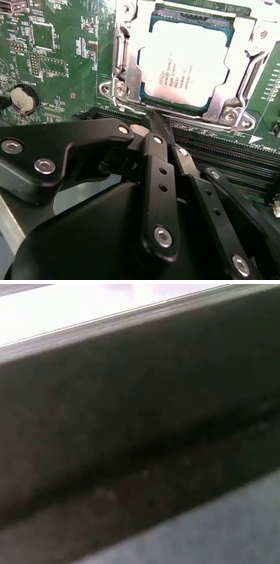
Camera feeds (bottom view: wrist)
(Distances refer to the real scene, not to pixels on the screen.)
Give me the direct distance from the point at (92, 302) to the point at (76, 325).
2 cm

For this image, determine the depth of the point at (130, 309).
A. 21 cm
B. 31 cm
A

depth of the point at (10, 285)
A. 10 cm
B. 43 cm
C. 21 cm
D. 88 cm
C

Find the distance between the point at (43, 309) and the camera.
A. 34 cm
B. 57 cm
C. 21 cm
C

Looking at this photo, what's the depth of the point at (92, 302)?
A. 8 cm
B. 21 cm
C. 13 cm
B

